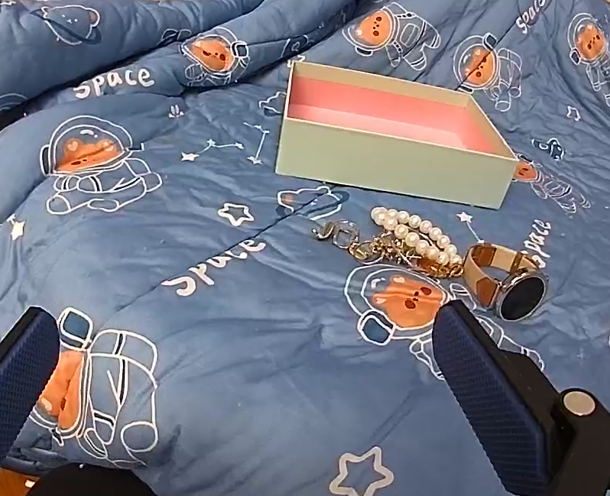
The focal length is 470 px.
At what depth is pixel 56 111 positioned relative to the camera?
0.999 ft

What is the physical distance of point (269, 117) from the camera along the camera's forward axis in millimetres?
442

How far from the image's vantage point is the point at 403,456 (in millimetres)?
187

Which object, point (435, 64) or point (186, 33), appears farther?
point (435, 64)

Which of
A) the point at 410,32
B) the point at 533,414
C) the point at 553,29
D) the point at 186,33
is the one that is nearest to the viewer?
the point at 533,414

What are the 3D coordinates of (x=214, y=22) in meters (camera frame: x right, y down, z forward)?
(-0.097, -0.247, 0.467)

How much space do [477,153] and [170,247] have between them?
244 mm

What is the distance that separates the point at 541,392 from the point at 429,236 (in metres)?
0.26

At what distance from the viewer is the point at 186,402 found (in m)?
0.19

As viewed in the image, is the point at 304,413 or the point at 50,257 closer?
the point at 304,413

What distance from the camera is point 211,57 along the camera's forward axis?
1.435 ft

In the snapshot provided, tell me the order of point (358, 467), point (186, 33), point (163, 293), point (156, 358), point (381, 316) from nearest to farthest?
point (358, 467) → point (156, 358) → point (163, 293) → point (381, 316) → point (186, 33)

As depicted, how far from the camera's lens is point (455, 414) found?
20.8 cm

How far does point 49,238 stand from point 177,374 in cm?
12.2

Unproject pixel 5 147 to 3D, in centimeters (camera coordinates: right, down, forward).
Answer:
(-21.1, -6.5, 27.8)

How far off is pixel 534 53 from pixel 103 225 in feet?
1.84

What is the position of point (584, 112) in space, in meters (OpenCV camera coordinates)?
(0.398, -0.169, 0.554)

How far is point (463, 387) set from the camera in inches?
3.99

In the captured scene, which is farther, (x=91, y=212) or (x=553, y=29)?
(x=553, y=29)

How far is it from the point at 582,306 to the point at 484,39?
0.37m

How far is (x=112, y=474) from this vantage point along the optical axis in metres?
0.20

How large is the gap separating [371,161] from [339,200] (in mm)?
40

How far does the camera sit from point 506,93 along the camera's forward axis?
0.54 m
